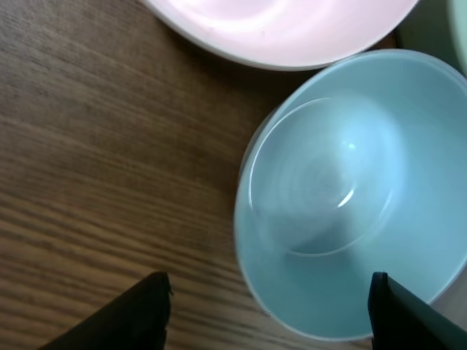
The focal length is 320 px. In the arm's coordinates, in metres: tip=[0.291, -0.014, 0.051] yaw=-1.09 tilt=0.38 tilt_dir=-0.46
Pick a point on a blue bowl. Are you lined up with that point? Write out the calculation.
Blue bowl: at (366, 188)
Going straight down, the gripper lands at: (228, 215)
Gap right in the picture ≈ 0.075 m
Gap up in the picture ≈ 0.009 m
Picture right, in the arm's axes = (cos(yaw), sin(yaw)) = (cos(-1.09), sin(-1.09)) = (0.462, -0.887)
Picture up, in the arm's axes = (-sin(yaw), cos(yaw)) = (0.887, 0.462)
Move = gap right · picture right + gap up · picture up = 0.075 · (0.462, -0.887) + 0.009 · (0.887, 0.462) = (0.043, -0.062) m
Goal = tip + move = (0.291, -0.014) + (0.043, -0.062) = (0.334, -0.076) m
Distance to move = √(0.043² + (-0.062)²) = 0.075 m
Lined up (within 0.02 m)? 0.075 ≥ 0.02, so no
